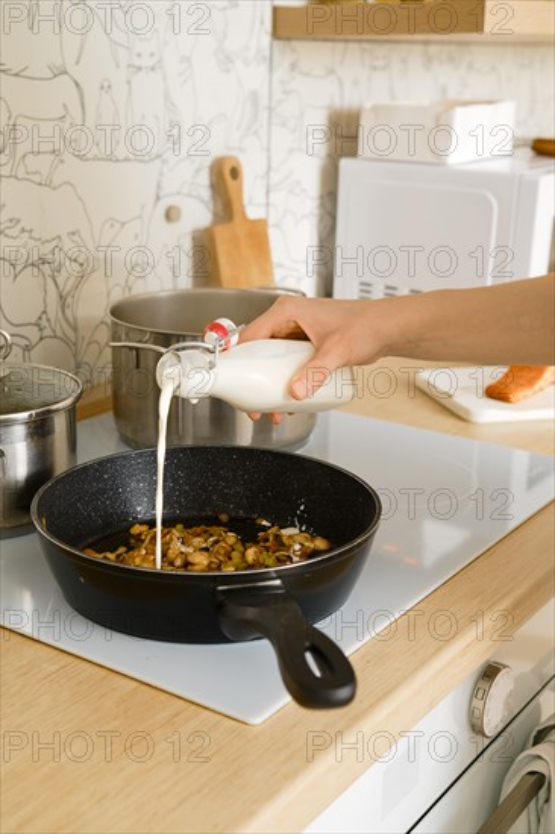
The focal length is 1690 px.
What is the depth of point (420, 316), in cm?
142.8
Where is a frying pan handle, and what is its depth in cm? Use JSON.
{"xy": [290, 645], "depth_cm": 115.7}
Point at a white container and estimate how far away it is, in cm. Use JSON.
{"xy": [253, 376], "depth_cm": 140.5}
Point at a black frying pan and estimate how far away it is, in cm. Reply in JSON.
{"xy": [216, 595], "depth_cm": 123.4}
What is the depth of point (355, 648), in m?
1.305
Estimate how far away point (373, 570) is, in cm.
143.3
